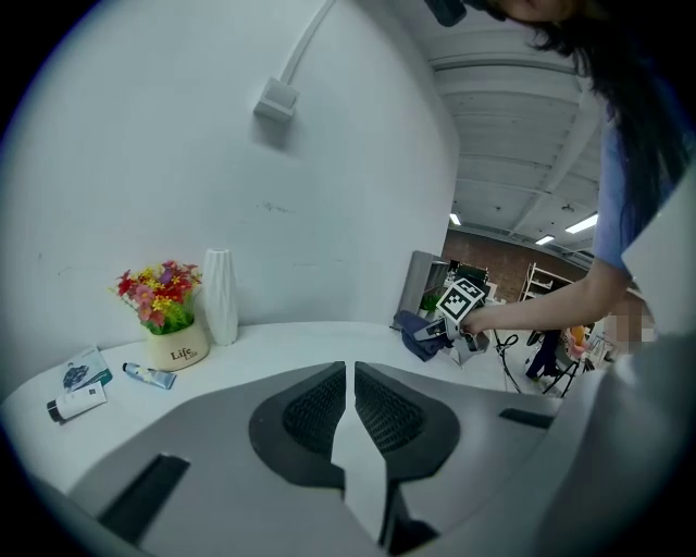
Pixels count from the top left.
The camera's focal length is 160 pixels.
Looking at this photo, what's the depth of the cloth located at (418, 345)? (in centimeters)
about 42.5 cm
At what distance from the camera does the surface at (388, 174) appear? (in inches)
about 25.6 in
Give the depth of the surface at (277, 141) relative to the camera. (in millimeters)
about 313 mm
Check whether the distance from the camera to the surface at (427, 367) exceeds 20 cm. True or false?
true
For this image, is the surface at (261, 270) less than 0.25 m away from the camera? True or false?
false
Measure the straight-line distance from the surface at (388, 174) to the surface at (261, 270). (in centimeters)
about 65.7 cm
